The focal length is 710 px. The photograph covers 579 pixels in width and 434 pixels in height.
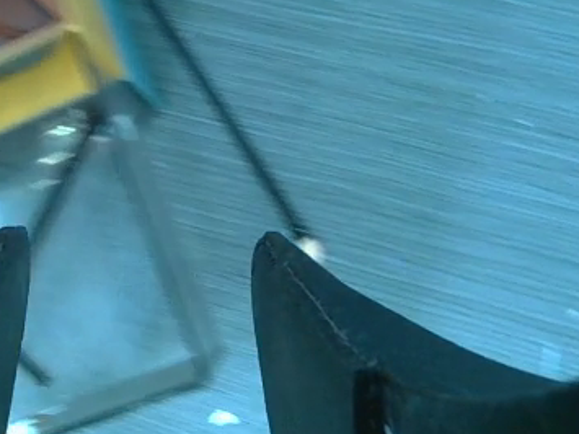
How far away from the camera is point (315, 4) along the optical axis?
0.366m

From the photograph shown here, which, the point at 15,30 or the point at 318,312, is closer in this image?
the point at 318,312

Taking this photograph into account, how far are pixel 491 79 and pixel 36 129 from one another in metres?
0.221

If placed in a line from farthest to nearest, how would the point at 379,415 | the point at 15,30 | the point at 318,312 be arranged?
1. the point at 15,30
2. the point at 318,312
3. the point at 379,415

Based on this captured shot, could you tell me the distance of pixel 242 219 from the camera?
0.361 m

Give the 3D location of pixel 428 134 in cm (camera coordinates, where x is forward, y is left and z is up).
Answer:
(36.2, -6.6, 4.1)

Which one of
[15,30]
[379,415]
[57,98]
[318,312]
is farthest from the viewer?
[57,98]

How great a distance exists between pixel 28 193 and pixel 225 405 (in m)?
0.148

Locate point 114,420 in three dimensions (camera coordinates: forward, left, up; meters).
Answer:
(0.358, 0.089, -0.104)

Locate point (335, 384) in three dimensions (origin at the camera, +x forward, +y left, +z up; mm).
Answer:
(89, -5, -20)

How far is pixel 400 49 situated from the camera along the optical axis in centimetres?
36.4

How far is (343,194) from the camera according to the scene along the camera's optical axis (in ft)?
1.185

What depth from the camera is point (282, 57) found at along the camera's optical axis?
365mm

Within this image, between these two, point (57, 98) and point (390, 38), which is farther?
point (390, 38)

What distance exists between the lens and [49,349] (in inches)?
14.14

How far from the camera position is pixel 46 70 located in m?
0.285

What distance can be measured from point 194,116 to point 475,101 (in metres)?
0.138

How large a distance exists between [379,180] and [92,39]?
0.552 feet

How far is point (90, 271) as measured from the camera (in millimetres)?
361

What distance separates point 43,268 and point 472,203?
218 millimetres

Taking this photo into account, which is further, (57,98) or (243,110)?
(243,110)

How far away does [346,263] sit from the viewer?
359 mm

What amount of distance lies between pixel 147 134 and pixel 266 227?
0.079 m
